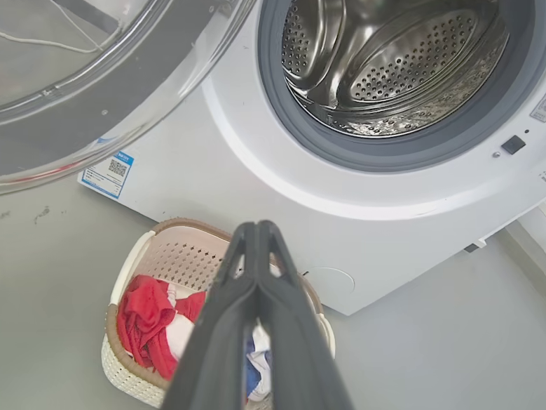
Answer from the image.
> So how far away from us is the spot at <164, 189> in this picture in m? Round it. Return JSON.
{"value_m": 0.58}
> Say the depth of the spot at <337, 51>. Measure in m. Round it. Return JSON.
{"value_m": 0.78}
> Work out how far the spot at <531, 282> is from the camera's viewpoint. Measure in m. Round it. Return JSON.
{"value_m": 1.49}
> Is the spot at <290, 151> set back farther from the camera than the spot at <248, 38>? Return JSON.
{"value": true}
> Please report the distance between the lens and the spot at <113, 309>. Measure in m. Round it. Return JSON.
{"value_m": 0.37}
> In this picture, how far from the camera is the spot at <357, 330> in m? Round it. Return JSON.
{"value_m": 0.79}
